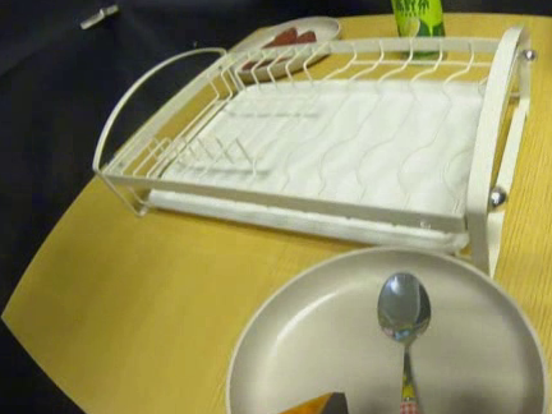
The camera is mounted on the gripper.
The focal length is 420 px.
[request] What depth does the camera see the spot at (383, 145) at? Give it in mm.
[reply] 385 millimetres
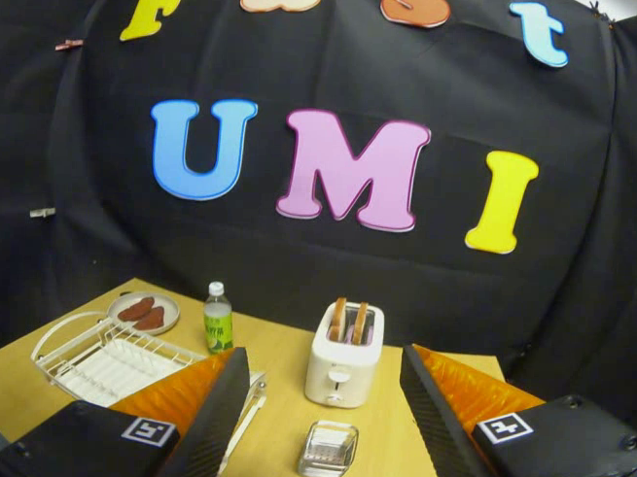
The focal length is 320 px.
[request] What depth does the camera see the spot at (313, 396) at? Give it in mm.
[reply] 533 millimetres
